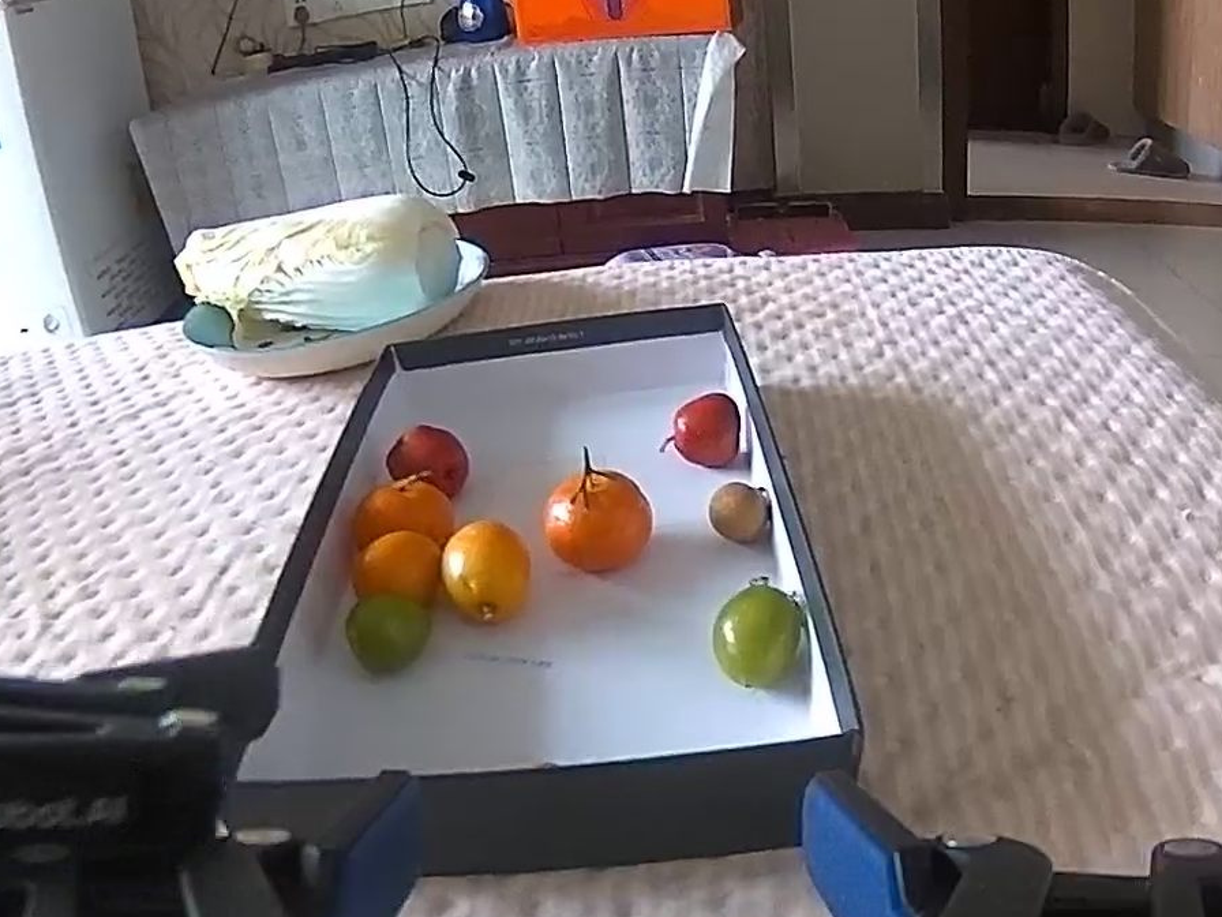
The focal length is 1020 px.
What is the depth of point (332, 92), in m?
1.742
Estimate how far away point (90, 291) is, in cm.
182.7
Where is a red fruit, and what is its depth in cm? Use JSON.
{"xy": [427, 455], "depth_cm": 42.0}
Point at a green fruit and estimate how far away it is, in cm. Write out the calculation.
Location: (760, 627)
Edges: (737, 683), (779, 589)
Apparent size = sqrt((779 - 737)^2 + (683 - 589)^2) = 103 px
Real size: about 3.2 cm
Distance from the camera = focal length * real size / apparent size = 1020 * 3.2 / 103 = 31.7 cm
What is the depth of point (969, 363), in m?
0.509
